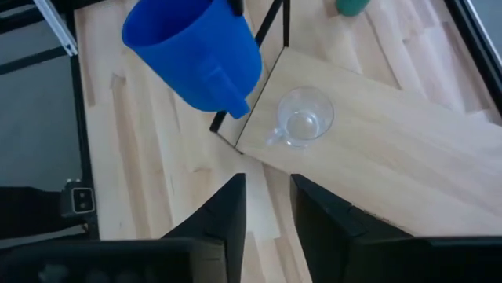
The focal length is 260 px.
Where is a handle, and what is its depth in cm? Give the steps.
Pixel: (223, 91)
Edge pixels: (202, 63), (242, 115)
Span in pixels = √((242 - 202)² + (115 - 63)²) = 66 px
Real span ≈ 4.5 cm
Depth = focal length × real span / span in pixels = 260 × 4.5 / 66 = 17.7 cm
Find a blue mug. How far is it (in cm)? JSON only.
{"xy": [187, 35], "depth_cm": 15.5}
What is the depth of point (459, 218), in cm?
36.2
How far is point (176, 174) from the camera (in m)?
0.463
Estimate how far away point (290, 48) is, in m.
0.439
